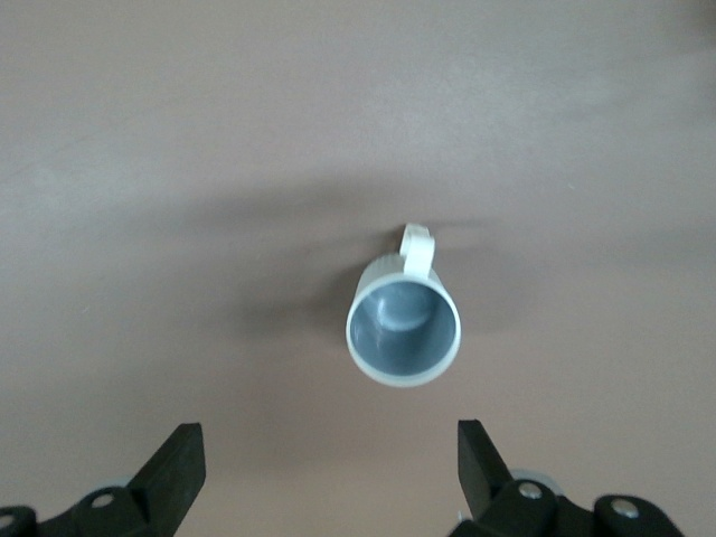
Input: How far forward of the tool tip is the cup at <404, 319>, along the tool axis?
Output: 24.2 centimetres forward.
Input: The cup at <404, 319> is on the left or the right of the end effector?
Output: right
